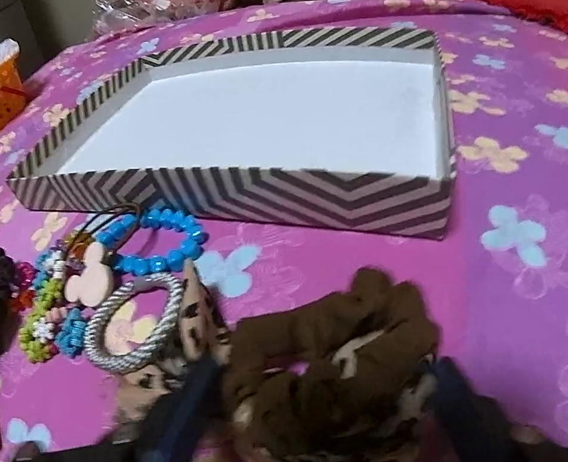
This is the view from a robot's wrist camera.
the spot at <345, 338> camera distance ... 11.8 centimetres
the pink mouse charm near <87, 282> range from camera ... 17.1 centimetres
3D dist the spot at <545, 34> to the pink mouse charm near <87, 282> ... 60.6 centimetres
